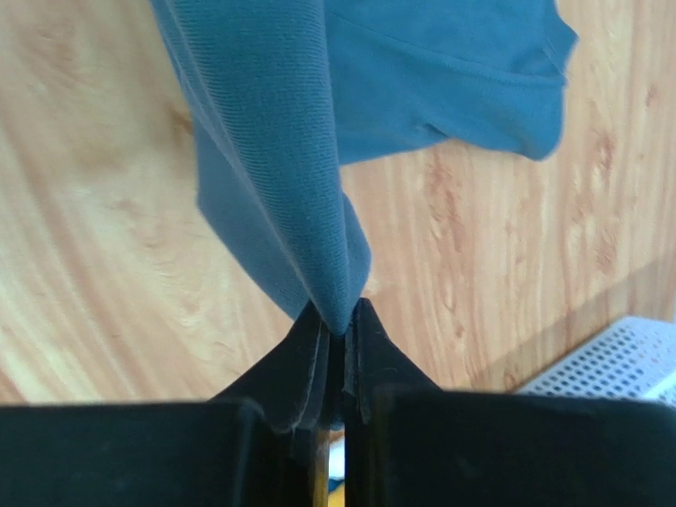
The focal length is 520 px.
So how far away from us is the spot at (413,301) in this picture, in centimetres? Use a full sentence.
Measured from the camera, the spot at (413,301) is 40.8 cm away.
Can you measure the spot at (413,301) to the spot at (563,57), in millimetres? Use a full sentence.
A string stretched from the spot at (413,301) to the spot at (563,57) would measure 220 mm.
